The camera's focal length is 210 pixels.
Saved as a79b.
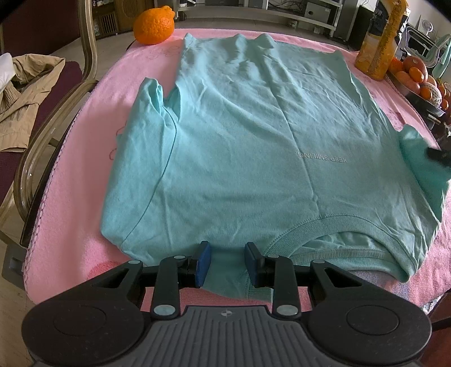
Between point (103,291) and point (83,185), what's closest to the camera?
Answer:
point (103,291)
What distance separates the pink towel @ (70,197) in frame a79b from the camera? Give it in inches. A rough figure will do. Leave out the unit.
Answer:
7
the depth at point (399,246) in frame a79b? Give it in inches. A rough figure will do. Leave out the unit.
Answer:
7
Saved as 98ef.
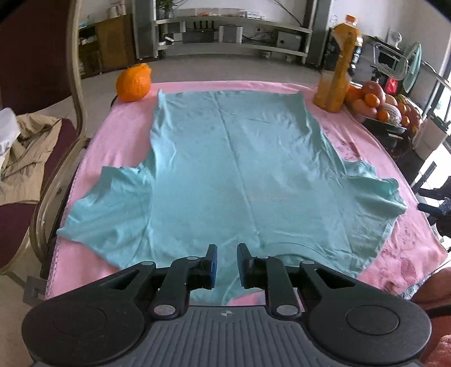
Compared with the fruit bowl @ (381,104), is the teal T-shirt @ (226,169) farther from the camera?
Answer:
no
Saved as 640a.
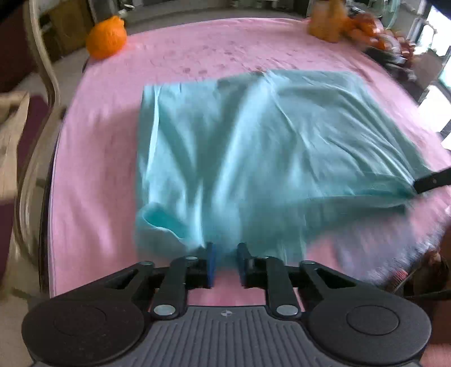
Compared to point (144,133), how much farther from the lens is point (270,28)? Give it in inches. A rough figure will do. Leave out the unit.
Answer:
8
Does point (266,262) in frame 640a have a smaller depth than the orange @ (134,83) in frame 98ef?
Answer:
yes
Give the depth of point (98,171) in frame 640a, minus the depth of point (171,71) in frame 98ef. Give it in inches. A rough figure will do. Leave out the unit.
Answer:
-55
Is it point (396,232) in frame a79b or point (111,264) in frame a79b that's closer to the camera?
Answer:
point (111,264) in frame a79b
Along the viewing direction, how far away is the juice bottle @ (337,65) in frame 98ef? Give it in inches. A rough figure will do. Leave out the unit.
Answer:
16
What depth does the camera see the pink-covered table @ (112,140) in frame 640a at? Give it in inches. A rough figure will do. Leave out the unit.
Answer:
9
